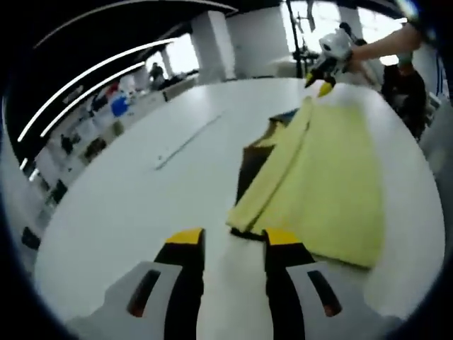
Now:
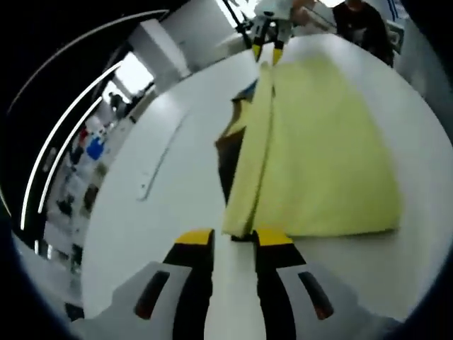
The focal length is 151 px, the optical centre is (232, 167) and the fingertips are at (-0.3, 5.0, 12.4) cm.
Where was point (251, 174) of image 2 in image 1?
[268, 186]
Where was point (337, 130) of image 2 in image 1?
[350, 176]
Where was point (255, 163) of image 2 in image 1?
[274, 177]
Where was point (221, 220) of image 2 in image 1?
[227, 214]
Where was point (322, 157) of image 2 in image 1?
[331, 192]
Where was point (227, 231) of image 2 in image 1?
[231, 223]
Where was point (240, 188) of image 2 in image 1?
[255, 193]
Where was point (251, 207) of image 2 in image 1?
[260, 213]
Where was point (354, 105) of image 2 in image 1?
[372, 162]
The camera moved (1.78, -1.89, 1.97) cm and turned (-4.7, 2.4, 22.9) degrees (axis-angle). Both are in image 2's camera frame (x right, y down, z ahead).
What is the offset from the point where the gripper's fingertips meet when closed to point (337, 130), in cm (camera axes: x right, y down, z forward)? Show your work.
In image 1: (350, 176)
Lens distortion: too large to triangulate
Estimated depth ≈ 14.7 cm
Right of the camera ≈ 12.8 cm
Down from the camera ≈ -4.4 cm
From the fingertips = (right, down, depth) − fingertips = (12.8, -4.4, 14.7) − (-0.3, 5.0, 12.4) = (13.1, -9.4, 2.3) cm
Between the fingers? no
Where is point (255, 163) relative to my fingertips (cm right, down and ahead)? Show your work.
In image 1: (274, 177)
Lens distortion: small
With the camera's turn undone = (274, 177) rotated by (4.7, -2.4, -22.9) degrees = (266, 149)
Parallax in y = 149 − 163 = -14 px
Pixels from centre = 149 − 167 = -18 px
Depth = (focal length × move down − pixels from centre × move ahead) / parallax = (151 × (-1.89) − (-18) × 1.97) / (-14) = (-285.39 − (-35.46)) / (-14) = -249.93 / (-14) = 17.9 cm
Right of the camera = (x − centre x) × depth / focal length = (255 − 232) × 17.9 / 151 = 2.7 cm
Down from the camera = (y − centre y) × depth / focal length = (163 − 167) × 17.9 / 151 = -0.5 cm
From the fingertips = (right, down, depth) − fingertips = (2.7, -0.5, 17.9) − (-0.3, 5.0, 12.4) = (3.0, -5.5, 5.5) cm
Between the fingers? no
